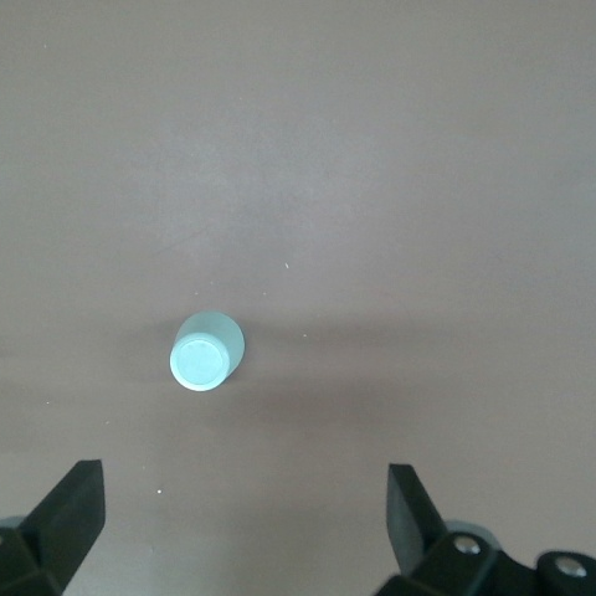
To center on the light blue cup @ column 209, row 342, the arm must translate left.
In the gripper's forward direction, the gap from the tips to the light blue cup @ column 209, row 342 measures 28.7 centimetres.
